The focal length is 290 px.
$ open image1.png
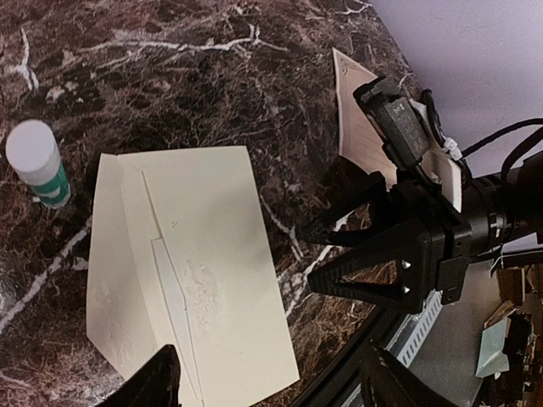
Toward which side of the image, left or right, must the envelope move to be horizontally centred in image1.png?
right
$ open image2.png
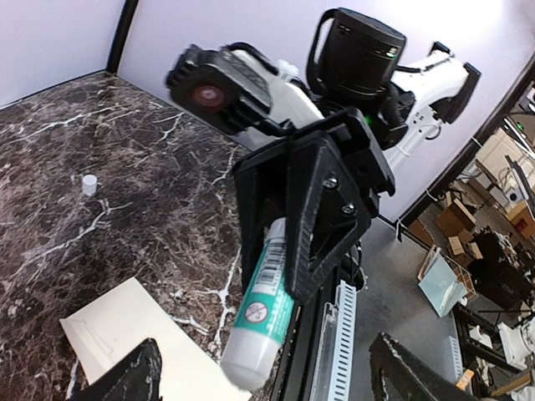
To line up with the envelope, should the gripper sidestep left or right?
left
